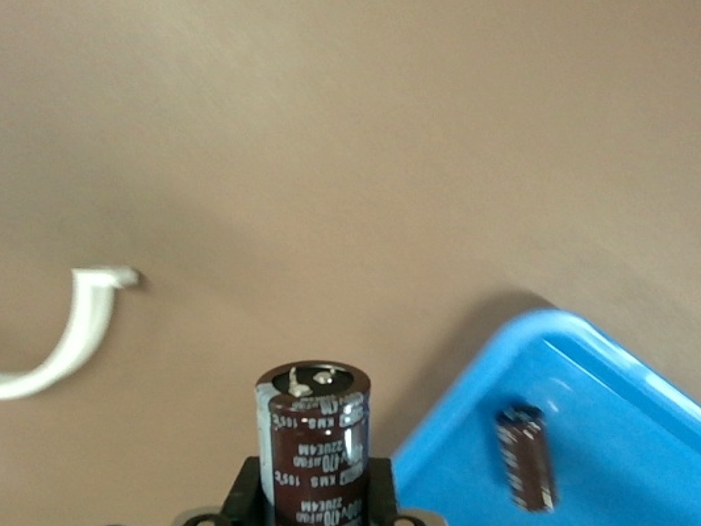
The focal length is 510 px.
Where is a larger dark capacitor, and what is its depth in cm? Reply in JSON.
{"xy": [312, 458], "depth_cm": 13.0}
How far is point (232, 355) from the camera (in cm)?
34.2
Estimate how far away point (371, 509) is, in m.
0.130
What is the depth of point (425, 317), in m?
0.326
